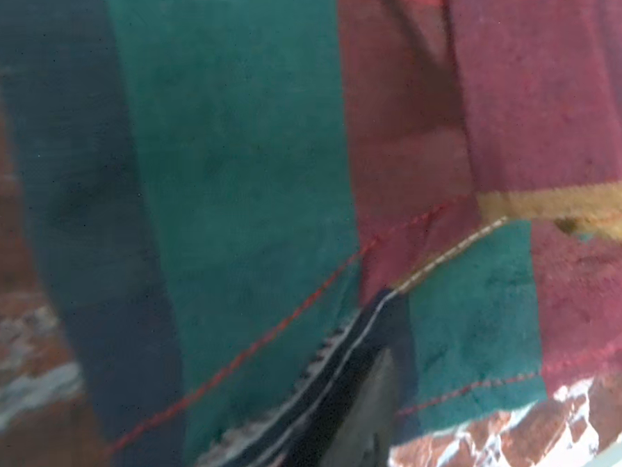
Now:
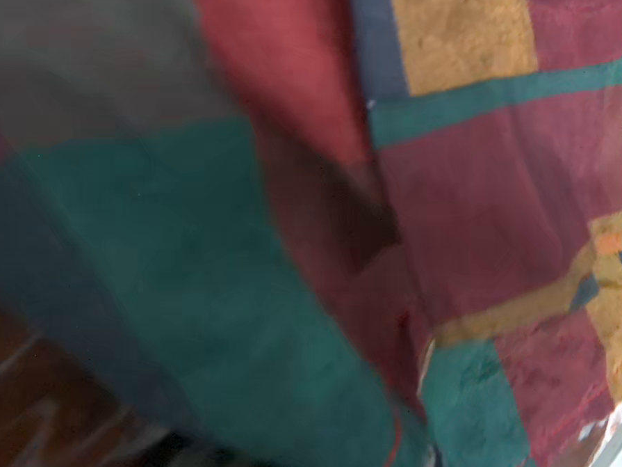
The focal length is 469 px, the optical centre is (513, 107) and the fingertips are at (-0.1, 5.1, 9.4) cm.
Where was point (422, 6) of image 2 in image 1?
out of view
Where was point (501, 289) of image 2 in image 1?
[555, 172]
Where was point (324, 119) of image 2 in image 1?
out of view
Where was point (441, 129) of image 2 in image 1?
out of view
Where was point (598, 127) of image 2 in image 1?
out of view
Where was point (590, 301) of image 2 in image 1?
out of view
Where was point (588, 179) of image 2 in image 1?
out of view
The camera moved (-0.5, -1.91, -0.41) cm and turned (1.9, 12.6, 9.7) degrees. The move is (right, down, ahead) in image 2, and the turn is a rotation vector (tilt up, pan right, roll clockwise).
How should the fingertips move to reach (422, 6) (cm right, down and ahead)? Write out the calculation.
Same point in image 1: out of view, so can't triangulate
Depth: about 8.9 cm
Right of the camera = (x - centre x) * depth / focal length = (422 - 513) * 8.9 / 469 = -1.7 cm
Down from the camera = (y - centre y) * depth / focal length = (6 - 107) * 8.9 / 469 = -1.9 cm
From the fingertips = (right, down, depth) - fingertips = (-1.7, -1.9, 8.9) - (-0.1, 5.1, 9.4) = (-1.6, -7.0, -0.5) cm
Is that point where the fingertips would close? no
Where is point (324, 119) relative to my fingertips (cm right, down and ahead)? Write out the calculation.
Same point in image 1: out of view, so can't triangulate
Depth: about 8.5 cm
Right of the camera = (x - centre x) * depth / focal length = (324 - 513) * 8.5 / 469 = -3.4 cm
Down from the camera = (y - centre y) * depth / focal length = (119 - 107) * 8.5 / 469 = 0.2 cm
From the fingertips = (right, down, depth) - fingertips = (-3.4, 0.2, 8.5) - (-0.1, 5.1, 9.4) = (-3.3, -4.9, -0.9) cm
Is that point where the fingertips would close? no
